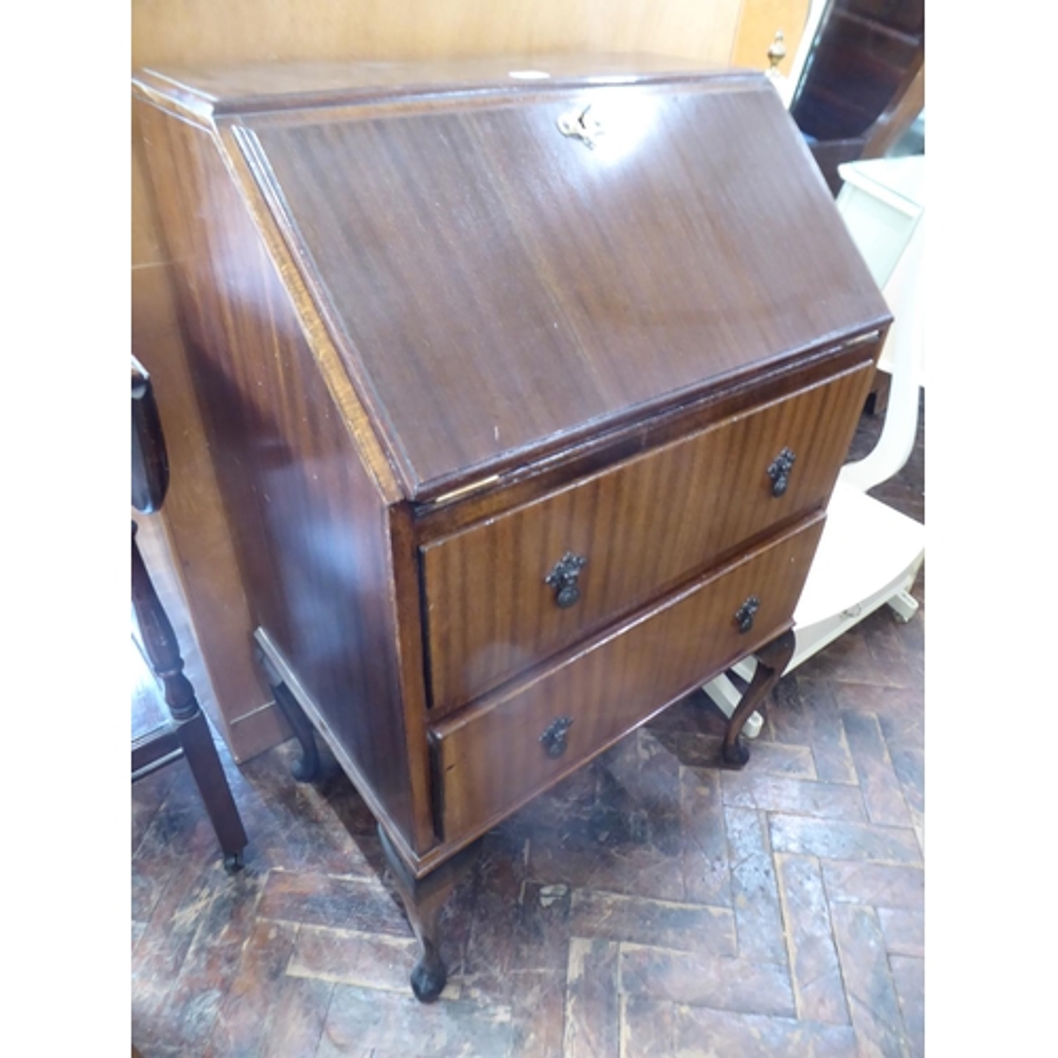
What's the distance from my viewpoint to the bottom drawer at pixel column 610, row 684? 53.7 inches.
Whats the length of the bureau side panel 32.7 inches.
The drawer front at pixel column 625, row 536 is how far from the camera? 47.5 inches.
